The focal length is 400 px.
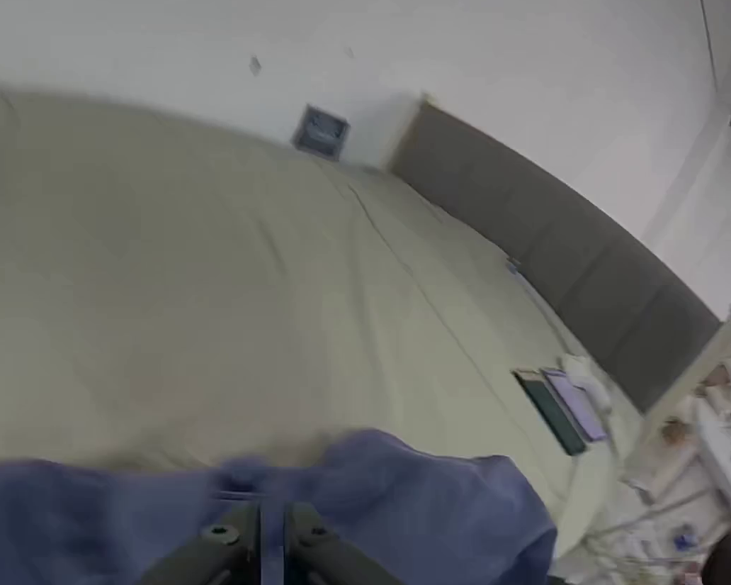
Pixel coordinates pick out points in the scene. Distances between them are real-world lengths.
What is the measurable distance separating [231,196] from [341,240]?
0.687 ft

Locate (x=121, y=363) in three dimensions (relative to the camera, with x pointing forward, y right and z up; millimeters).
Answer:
(264, -185, -53)

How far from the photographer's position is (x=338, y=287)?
22.42 inches

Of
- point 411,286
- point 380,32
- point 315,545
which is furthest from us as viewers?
point 380,32

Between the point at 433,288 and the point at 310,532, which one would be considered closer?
the point at 310,532

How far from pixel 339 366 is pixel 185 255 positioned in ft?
0.716

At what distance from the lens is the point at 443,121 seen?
124.7 centimetres

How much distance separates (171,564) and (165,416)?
22.1 centimetres

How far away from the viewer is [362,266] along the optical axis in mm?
679

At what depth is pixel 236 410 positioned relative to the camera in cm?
29.5

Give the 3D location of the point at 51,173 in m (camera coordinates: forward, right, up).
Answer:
(0.428, -0.424, 0.182)

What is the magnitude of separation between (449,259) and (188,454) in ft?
2.678

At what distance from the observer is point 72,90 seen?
76.8 centimetres

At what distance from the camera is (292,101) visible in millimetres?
1190

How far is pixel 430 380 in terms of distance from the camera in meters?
0.500

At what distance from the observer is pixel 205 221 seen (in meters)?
0.528

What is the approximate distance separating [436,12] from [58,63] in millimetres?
1192

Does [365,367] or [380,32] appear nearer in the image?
[365,367]

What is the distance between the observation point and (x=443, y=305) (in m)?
0.719

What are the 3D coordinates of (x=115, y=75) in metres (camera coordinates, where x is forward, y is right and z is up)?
(0.822, -0.617, 0.598)

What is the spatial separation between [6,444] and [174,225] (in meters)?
0.364

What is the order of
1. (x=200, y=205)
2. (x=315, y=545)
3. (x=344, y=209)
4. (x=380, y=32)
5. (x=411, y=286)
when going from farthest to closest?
(x=380, y=32) → (x=344, y=209) → (x=411, y=286) → (x=200, y=205) → (x=315, y=545)

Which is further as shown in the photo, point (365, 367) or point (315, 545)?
point (365, 367)
